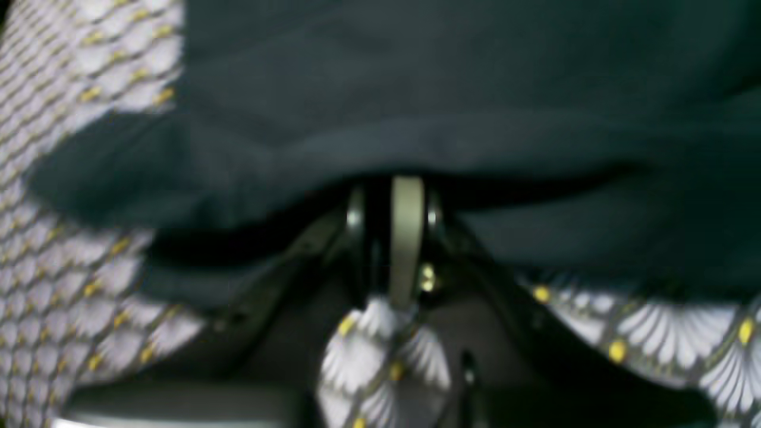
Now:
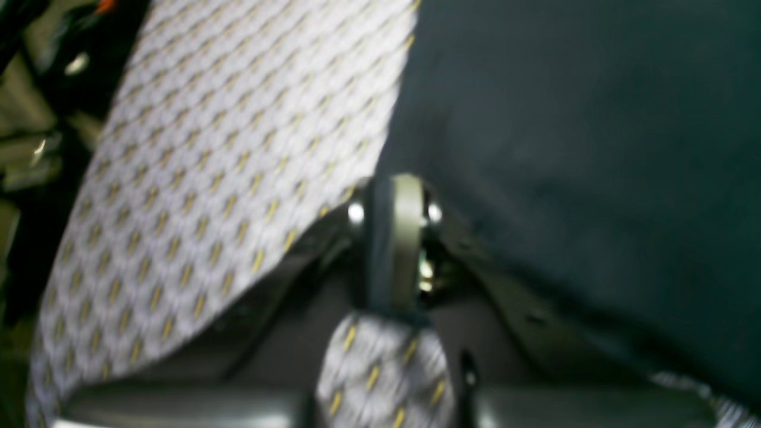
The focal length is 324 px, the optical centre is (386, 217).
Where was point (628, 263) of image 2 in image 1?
[517, 61]
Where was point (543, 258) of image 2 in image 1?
[403, 108]
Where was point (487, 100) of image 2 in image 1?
out of view
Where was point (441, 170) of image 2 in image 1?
[257, 57]
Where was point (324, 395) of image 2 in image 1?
hidden
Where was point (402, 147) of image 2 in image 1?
[210, 52]
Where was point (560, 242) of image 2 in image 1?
[419, 76]
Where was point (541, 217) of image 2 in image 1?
[387, 55]
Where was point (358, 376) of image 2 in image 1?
hidden
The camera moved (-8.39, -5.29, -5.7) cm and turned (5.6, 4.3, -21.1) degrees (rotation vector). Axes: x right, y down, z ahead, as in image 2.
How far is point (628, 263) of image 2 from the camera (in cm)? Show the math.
In image 1: (517, 61)
Lens distortion: small
Without the rotation = (517, 61) rotated by (-5.6, -4.3, 21.1) degrees = (525, 151)
Shift in y = 151 - 263 = -112 px
Pixels from centre = 151 - 217 = -66 px
Depth = (focal length * move down - pixels from centre * move ahead) / shift = (324 * (-5.29) - (-66) * (-5.7)) / (-112) = (-1713.96 - 376.2) / (-112) = -2090.16 / (-112) = 18.7 cm
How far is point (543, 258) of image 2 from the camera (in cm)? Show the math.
In image 1: (403, 108)
Lens distortion: small
Without the rotation = (403, 108) rotated by (-5.6, -4.3, 21.1) degrees = (410, 151)
Shift in x = 410 - 543 = -133 px
Pixels from centre = 410 - 386 = 24 px
Depth = (focal length * move right - pixels from centre * move ahead) / shift = (324 * (-8.39) - 24 * (-5.7)) / (-133) = (-2718.36 - (-136.8)) / (-133) = -2581.56 / (-133) = 19.4 cm
